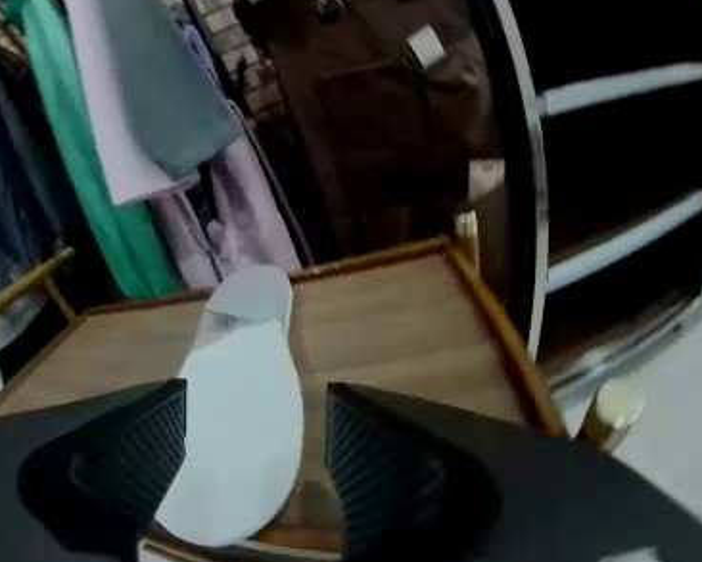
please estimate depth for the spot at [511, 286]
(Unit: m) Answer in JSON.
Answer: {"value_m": 0.467}
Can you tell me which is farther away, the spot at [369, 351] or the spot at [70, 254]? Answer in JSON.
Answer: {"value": "spot at [70, 254]"}
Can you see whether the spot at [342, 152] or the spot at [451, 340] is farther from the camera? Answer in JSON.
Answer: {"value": "spot at [342, 152]"}
